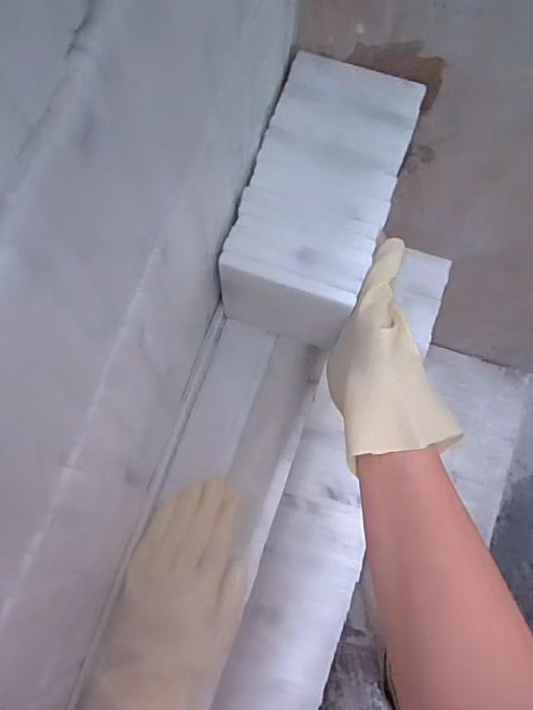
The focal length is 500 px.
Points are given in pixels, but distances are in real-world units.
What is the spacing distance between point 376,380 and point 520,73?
0.773 feet

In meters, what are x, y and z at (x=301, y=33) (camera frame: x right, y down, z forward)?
(0.025, -0.234, 0.366)

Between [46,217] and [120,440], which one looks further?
[120,440]

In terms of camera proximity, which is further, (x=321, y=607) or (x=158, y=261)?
(x=321, y=607)

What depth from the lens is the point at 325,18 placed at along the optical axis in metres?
0.35

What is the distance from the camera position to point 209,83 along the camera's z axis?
239 mm

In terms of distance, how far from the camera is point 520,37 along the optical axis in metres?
0.33

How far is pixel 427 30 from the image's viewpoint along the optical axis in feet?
1.12

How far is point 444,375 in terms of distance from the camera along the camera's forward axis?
0.73m

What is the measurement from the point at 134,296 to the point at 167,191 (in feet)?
0.17

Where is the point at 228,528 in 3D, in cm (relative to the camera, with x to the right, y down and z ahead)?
(-3.0, 13.7, 39.7)

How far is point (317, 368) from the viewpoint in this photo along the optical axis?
1.437ft

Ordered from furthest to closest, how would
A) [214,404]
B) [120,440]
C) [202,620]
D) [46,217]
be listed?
[214,404] > [202,620] > [120,440] > [46,217]

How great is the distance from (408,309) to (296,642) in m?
0.36

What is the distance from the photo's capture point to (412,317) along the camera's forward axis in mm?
555

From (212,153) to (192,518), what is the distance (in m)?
0.28

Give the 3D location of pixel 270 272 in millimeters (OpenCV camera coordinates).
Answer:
(3, -59, 357)

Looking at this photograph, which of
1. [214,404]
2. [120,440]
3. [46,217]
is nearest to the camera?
[46,217]

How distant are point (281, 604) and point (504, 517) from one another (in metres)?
0.61

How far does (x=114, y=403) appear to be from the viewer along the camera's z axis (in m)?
0.26

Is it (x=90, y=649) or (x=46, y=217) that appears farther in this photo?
(x=90, y=649)

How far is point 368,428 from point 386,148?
0.658 feet

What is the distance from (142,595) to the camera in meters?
0.38
